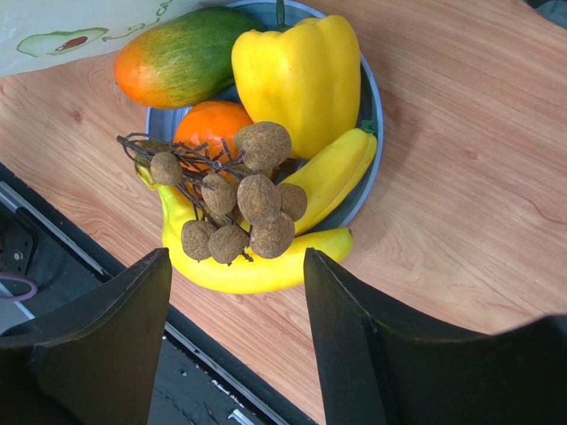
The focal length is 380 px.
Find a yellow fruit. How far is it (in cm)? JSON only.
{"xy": [304, 75], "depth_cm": 21.8}
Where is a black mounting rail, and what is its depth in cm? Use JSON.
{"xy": [67, 242], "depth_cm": 46.6}
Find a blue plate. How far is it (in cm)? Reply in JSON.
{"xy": [372, 114], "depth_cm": 26.3}
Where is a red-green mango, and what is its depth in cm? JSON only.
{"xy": [179, 58], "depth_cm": 26.5}
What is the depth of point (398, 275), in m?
0.29
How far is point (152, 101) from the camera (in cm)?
28.9
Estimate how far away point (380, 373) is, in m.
0.07
